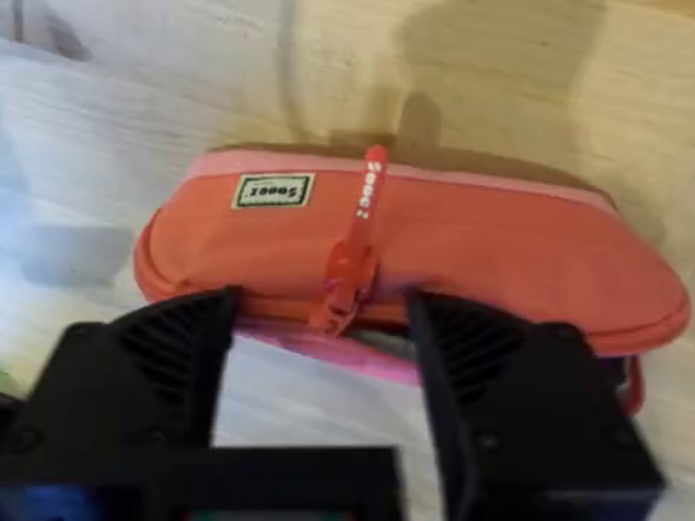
Query: Tell me the distance from the viewpoint to the point at (650, 64).
1: 22.6 cm
2: 6.6 cm
3: 12.2 cm
Result: 1: 22.6 cm
Query: What's the depth to the point at (181, 100)?
1: 53.3 cm
2: 26.8 cm
Result: 2: 26.8 cm
Query: Compute the norm of the vector from the point at (443, 125) to the point at (650, 64).
1: 8.6 cm
2: 17.0 cm
3: 4.4 cm
4: 33.6 cm
Result: 1: 8.6 cm
Query: In this image, is the point at (16, 256) over 70 cm away from the camera?
1: No
2: Yes
Result: 1: No
